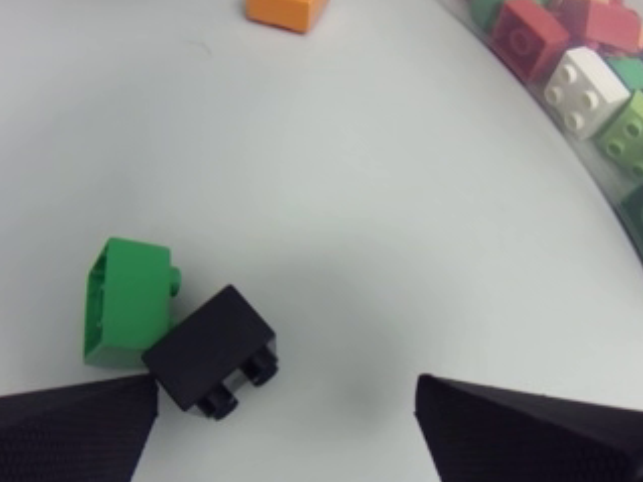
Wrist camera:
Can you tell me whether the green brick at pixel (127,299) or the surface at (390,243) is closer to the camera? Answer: green brick at pixel (127,299)
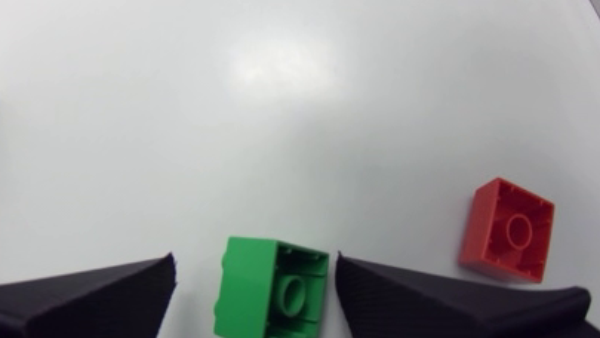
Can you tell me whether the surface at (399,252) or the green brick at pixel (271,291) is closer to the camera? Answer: green brick at pixel (271,291)
